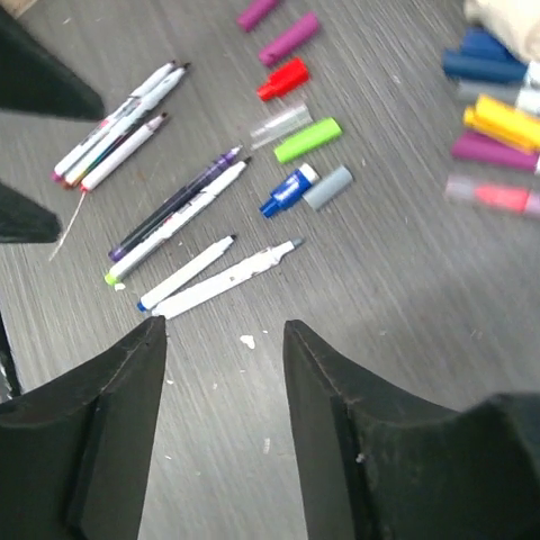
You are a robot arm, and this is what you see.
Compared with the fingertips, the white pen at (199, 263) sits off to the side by 1.8cm to the left.
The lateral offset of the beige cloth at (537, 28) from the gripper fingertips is 14.8cm to the right.
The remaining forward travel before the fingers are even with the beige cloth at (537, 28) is 14.2cm.
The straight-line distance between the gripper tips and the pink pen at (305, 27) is 22.4cm.
